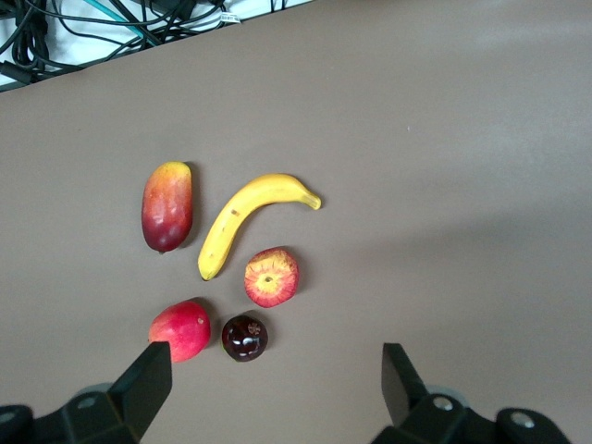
The spot at (275,318) appears at a camera distance of 19.9 inches.
The spot at (157,276) lies at a distance from the spot at (361,271) of about 11.5 inches.
Checking the spot at (444,399) against the spot at (157,276), the one with less depth is the spot at (444,399).
The spot at (361,271) lies at roughly 19.2 inches from the camera.
